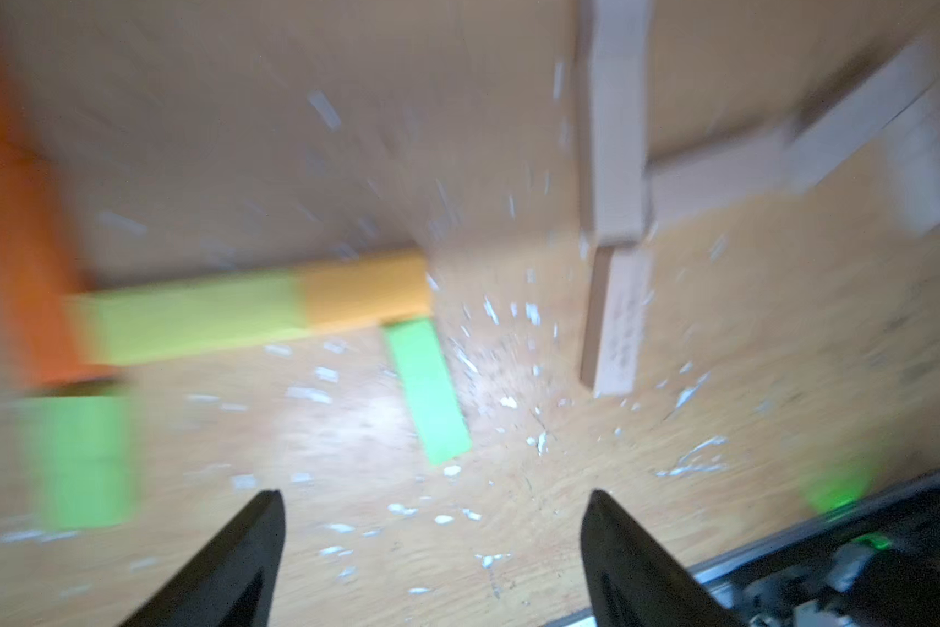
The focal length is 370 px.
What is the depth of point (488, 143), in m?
0.191
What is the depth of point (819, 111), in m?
0.219
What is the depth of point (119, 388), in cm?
17.8
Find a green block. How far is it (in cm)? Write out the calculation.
Pixel: (427, 389)
Edges: (405, 320), (451, 459)
Apparent size = sqrt((451 - 405)^2 + (459 - 320)^2) = 146 px
Physical size: about 7.9 cm
Distance = focal length * physical size / apparent size = 370 * 7.9 / 146 = 20.0 cm
